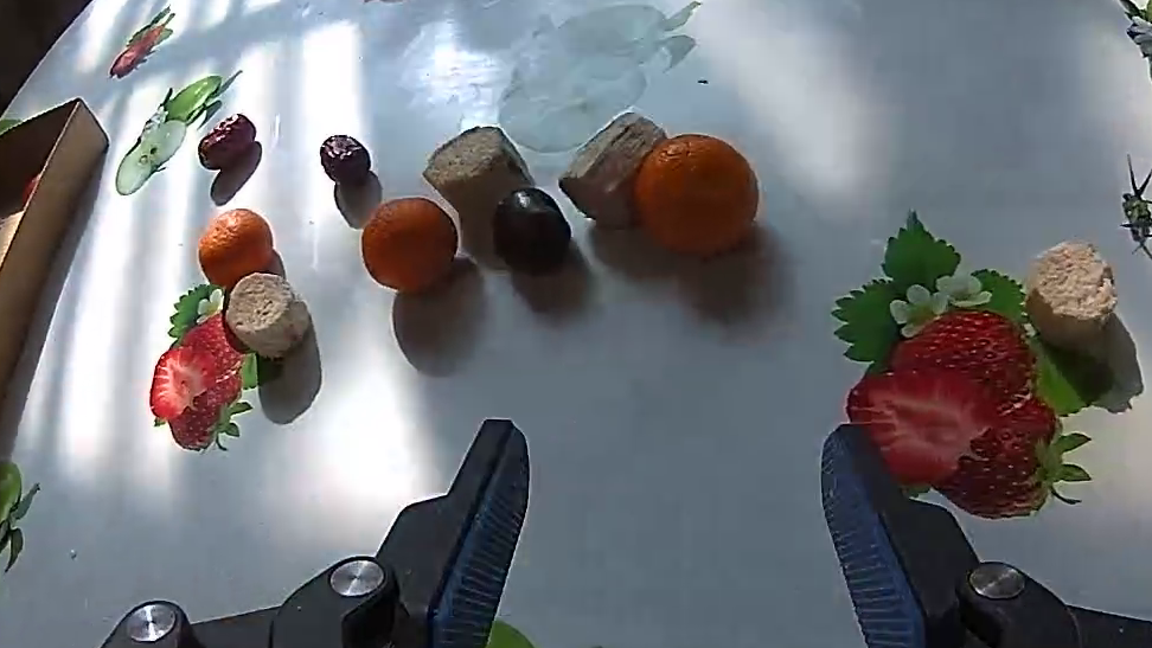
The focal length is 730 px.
The dark fruit at (526,225) is roughly 0.025m across.
